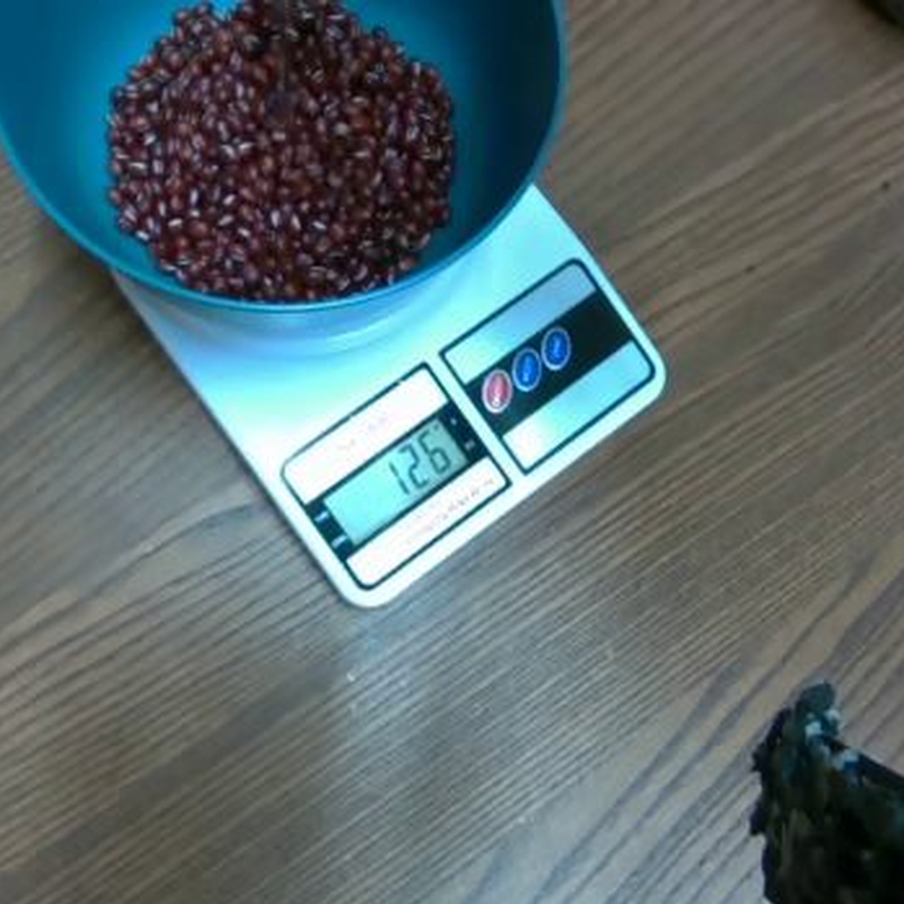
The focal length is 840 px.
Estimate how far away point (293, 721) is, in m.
0.303
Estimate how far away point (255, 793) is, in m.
0.297
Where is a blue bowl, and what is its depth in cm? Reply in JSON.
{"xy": [60, 47], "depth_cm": 26.2}
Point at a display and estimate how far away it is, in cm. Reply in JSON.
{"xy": [410, 470], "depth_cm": 30.4}
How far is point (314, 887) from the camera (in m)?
0.293
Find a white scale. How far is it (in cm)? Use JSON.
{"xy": [405, 413], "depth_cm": 30.5}
